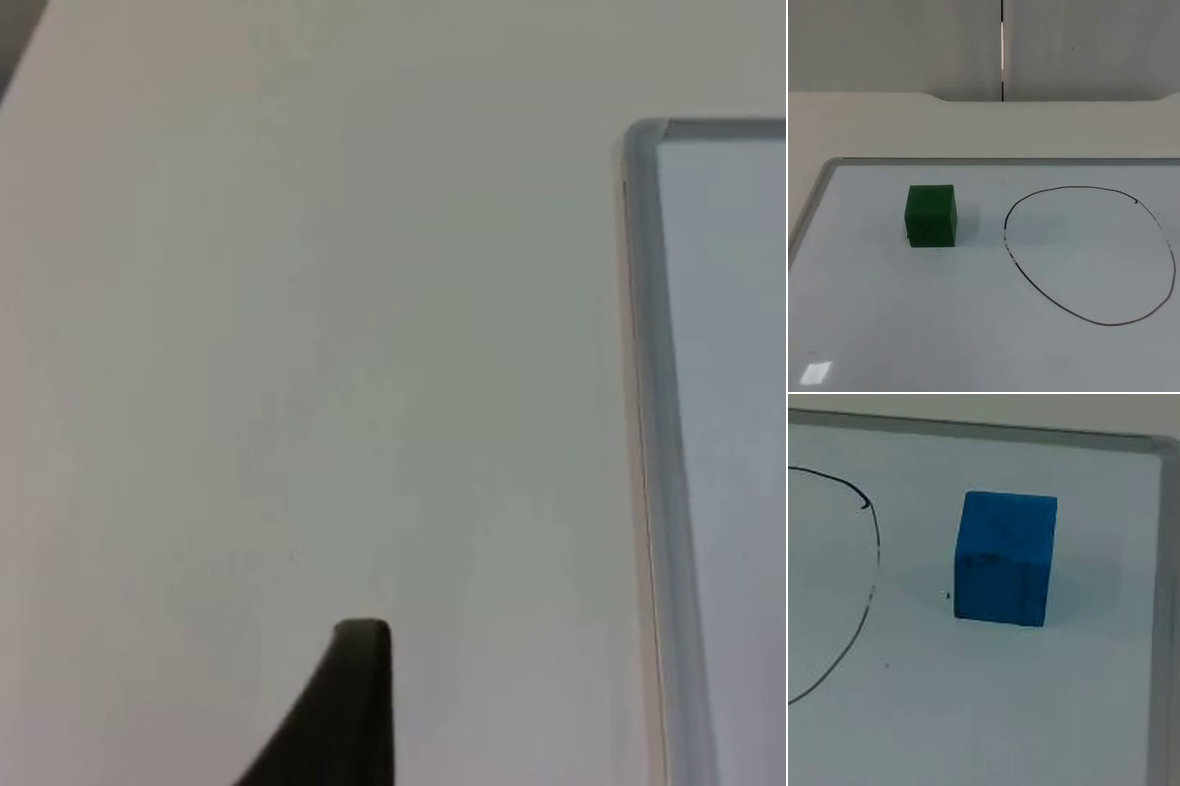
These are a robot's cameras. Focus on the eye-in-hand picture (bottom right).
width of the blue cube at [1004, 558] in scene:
4.7 cm.
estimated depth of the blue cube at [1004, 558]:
44.1 cm.
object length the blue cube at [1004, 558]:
6.9 cm.
